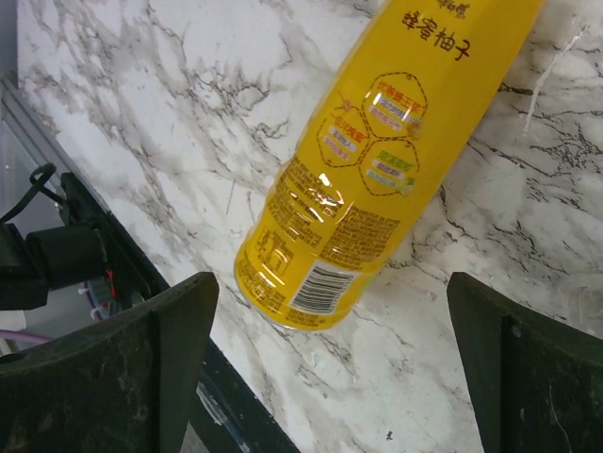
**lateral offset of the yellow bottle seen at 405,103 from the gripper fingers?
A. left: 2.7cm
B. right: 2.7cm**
B. right: 2.7cm

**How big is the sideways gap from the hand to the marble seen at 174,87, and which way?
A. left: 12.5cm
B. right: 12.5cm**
A. left: 12.5cm

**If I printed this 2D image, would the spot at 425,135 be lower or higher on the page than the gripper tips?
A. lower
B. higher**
B. higher

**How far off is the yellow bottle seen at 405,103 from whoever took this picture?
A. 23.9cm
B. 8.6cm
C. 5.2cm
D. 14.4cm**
D. 14.4cm

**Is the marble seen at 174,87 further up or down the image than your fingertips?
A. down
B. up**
B. up

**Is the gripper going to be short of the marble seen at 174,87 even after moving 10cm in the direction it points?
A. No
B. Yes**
B. Yes

